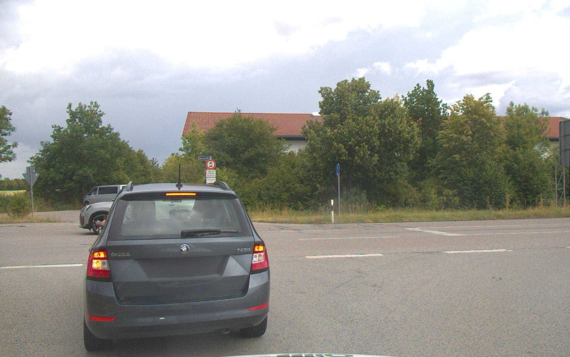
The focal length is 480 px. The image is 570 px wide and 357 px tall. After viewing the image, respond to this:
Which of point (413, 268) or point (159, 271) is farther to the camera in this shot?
point (413, 268)

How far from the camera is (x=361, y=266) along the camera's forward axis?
860 centimetres

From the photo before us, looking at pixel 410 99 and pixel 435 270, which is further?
pixel 410 99

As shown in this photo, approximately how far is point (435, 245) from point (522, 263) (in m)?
2.69

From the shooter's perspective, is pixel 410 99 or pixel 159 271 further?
pixel 410 99

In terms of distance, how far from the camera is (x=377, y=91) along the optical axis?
32.2 metres

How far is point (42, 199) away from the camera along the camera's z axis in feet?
137

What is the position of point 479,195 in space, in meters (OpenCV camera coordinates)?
(11.97, 1.18, 30.32)

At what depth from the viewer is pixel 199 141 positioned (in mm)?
45382

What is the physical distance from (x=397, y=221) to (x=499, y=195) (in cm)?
1223

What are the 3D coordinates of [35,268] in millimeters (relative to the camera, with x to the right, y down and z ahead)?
(-4642, 1614, 8754)

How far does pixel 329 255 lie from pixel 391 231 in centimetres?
660

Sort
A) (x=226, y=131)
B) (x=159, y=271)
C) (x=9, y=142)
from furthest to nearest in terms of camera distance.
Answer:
1. (x=226, y=131)
2. (x=9, y=142)
3. (x=159, y=271)

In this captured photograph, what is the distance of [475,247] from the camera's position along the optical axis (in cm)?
1089

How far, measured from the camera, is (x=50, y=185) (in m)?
41.3

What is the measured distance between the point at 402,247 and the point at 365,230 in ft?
18.4

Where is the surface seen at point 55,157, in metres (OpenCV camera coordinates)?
(-20.68, -1.52, 42.31)

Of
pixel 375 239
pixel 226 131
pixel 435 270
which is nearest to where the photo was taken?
pixel 435 270

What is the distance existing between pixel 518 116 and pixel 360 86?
1395cm

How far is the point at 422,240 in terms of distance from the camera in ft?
41.6

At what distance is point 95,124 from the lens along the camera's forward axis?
43.8m

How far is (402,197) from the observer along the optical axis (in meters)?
33.6

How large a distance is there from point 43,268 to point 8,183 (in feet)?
78.5
